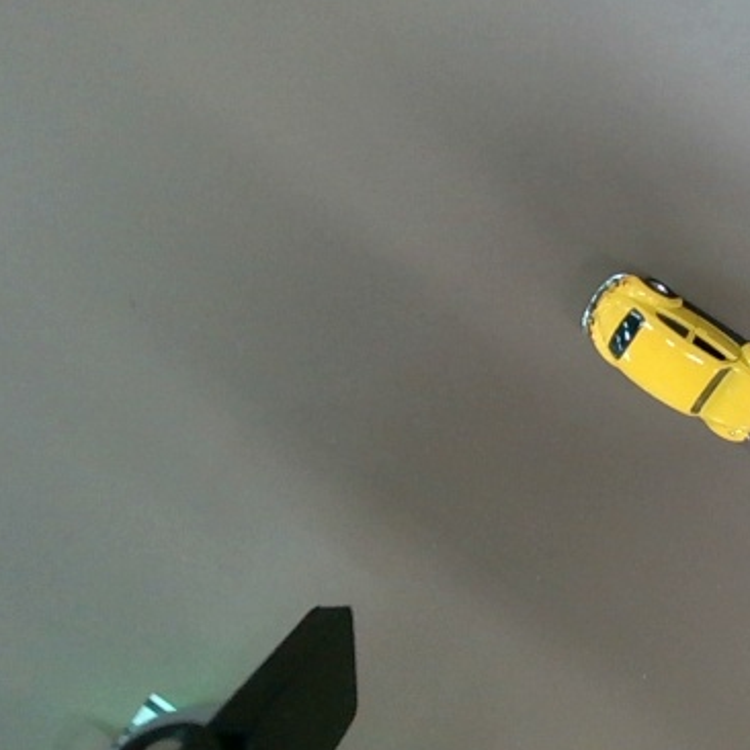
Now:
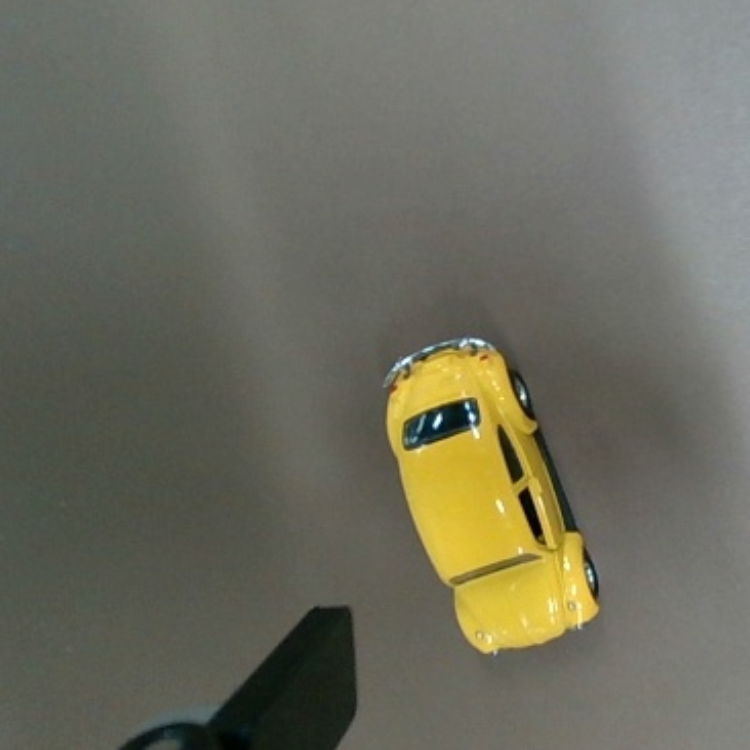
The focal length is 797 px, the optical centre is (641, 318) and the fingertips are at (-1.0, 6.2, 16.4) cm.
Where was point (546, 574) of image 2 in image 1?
[743, 376]
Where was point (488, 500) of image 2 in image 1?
[680, 356]
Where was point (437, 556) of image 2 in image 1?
[676, 403]
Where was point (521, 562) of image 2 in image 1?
[722, 377]
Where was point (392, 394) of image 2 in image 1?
[592, 337]
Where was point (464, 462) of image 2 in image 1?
[652, 344]
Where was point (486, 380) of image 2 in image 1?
[634, 294]
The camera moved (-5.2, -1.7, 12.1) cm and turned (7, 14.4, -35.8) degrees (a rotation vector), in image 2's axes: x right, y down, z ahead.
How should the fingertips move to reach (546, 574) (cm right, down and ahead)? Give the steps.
Match in image 1: (743, 376)
Lens distortion: small
Without the rotation = (743, 376) rotated by (-7, -14.4, 35.8) degrees = (469, 459)
Parallax in y = 459 - 574 = -115 px
Pixels from centre = 459 - 318 = 141 px
Depth = (focal length * move down - pixels from centre * move ahead) / parallax = (797 * (-1.7) - 141 * 12.1) / (-115) = (-1354.9 - 1706.1) / (-115) = -3061 / (-115) = 26.6 cm
Right of the camera = (x - centre x) * depth / focal length = (546 - 641) * 26.6 / 797 = -3.2 cm
Down from the camera = (y - centre y) * depth / focal length = (574 - 318) * 26.6 / 797 = 8.5 cm
From the fingertips = (right, down, depth) - fingertips = (-3.2, 8.5, 26.6) - (-1.0, 6.2, 16.4) = (-2.2, 2.3, 10.2) cm
Between the fingers? no
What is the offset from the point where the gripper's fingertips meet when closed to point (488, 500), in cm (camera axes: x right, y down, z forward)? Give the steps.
Match in image 1: (680, 356)
Lens distortion: small
Without the rotation = (680, 356) rotated by (-7, -14.4, 35.8) degrees = (428, 405)
Parallax in y = 405 - 500 = -95 px
Pixels from centre = 405 - 318 = 87 px
Depth = (focal length * move down - pixels from centre * move ahead) / parallax = (797 * (-1.7) - 87 * 12.1) / (-95) = (-1354.9 - 1052.7) / (-95) = -2407.6 / (-95) = 25.3 cm
Right of the camera = (x - centre x) * depth / focal length = (488 - 641) * 25.3 / 797 = -4.9 cm
Down from the camera = (y - centre y) * depth / focal length = (500 - 318) * 25.3 / 797 = 5.8 cm
From the fingertips = (right, down, depth) - fingertips = (-4.9, 5.8, 25.3) - (-1.0, 6.2, 16.4) = (-3.9, -0.4, 8.9) cm
Between the fingers? no
